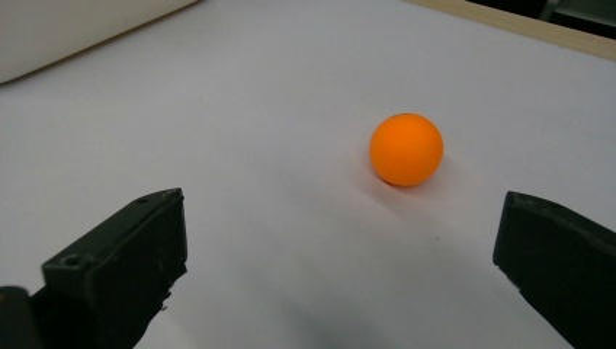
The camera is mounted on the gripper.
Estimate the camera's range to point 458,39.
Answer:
~0.283 m
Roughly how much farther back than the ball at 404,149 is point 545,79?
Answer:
~0.079 m
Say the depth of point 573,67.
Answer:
~0.254 m
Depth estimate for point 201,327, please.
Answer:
~0.139 m
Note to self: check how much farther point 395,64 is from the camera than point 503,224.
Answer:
~0.175 m
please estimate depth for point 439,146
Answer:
~0.167 m
